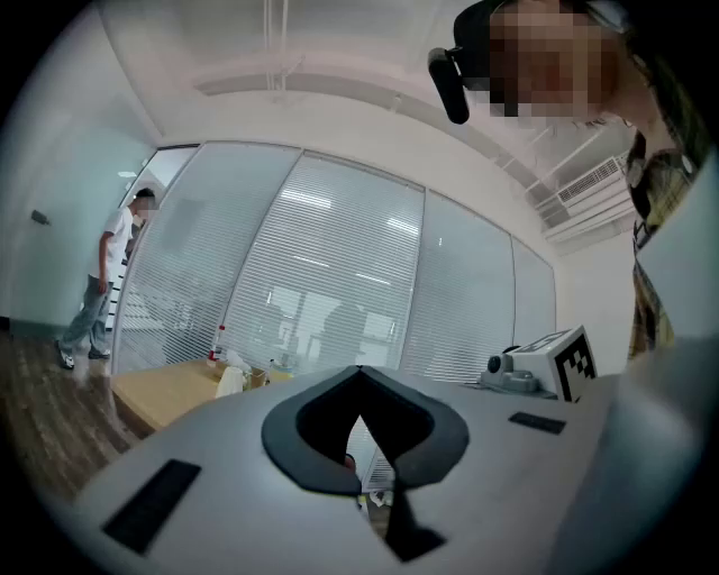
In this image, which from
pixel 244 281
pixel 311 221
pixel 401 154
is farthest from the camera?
pixel 401 154

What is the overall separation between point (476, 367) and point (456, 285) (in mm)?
628

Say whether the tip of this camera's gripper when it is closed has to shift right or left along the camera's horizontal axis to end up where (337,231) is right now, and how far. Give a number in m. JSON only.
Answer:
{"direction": "left", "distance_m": 0.142}

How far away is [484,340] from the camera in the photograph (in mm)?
1072

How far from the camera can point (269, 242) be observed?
970mm

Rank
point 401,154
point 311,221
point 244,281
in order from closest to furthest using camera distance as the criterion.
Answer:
point 244,281
point 311,221
point 401,154

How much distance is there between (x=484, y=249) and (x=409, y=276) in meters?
0.822

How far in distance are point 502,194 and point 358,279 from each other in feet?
6.776

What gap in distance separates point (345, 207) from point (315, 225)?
25.2 centimetres

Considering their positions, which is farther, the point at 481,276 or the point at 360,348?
the point at 481,276

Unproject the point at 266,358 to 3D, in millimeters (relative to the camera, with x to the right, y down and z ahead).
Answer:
(-512, 411, 840)

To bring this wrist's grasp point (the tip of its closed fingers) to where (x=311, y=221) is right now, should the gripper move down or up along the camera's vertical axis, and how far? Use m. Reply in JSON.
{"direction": "up", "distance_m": 0.471}

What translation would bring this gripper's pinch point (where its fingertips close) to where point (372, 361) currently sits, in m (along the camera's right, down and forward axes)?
(0.073, 0.383, 0.820)

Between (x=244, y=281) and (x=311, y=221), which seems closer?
(x=244, y=281)

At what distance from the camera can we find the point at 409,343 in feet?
3.205

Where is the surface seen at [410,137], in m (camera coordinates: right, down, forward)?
(0.548, -1.559, 1.401)

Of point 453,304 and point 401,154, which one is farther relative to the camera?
point 401,154

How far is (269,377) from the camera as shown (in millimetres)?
680

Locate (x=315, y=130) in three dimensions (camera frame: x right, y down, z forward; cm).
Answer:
(-39.7, -142.9, 121.1)

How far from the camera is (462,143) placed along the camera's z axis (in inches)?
63.09

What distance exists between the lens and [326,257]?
3.325ft

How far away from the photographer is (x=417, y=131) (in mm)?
1455

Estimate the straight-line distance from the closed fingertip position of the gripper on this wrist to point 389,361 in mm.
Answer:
937

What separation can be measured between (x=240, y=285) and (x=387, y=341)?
929 millimetres

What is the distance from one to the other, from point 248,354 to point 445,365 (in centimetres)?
121.0

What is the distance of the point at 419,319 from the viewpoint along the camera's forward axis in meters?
1.019

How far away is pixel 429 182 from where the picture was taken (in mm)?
1286
